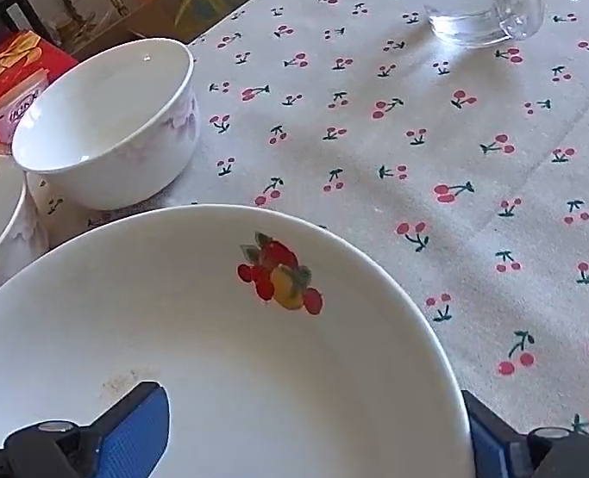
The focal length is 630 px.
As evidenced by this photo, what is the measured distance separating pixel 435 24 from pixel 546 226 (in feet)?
0.523

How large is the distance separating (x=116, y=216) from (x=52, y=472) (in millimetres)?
280

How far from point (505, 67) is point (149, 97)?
201 mm

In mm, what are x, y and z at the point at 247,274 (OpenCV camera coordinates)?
(-12, 9, 166)

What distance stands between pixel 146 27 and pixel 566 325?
3.282 feet

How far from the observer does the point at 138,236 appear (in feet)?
0.579

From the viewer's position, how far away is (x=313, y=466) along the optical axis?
0.140m

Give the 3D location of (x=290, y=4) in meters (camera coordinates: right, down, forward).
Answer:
(-0.003, -0.169, 0.442)

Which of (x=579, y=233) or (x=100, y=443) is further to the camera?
(x=579, y=233)

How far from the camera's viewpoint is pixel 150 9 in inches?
42.32

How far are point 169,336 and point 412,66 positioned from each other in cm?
23.9

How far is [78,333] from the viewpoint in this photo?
0.600 feet

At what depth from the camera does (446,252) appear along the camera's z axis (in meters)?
0.262

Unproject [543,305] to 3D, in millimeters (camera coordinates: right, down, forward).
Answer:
(95, 25, 231)

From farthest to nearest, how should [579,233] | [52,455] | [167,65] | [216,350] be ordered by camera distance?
1. [167,65]
2. [579,233]
3. [216,350]
4. [52,455]

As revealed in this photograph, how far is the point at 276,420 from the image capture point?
151mm

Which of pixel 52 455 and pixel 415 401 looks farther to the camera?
pixel 415 401

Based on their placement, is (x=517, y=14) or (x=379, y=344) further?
(x=517, y=14)

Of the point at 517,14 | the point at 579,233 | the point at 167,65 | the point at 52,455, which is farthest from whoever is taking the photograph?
the point at 167,65

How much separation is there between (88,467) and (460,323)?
0.174 m

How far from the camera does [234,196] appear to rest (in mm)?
327

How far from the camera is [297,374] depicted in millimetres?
154

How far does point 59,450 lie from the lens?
85 millimetres
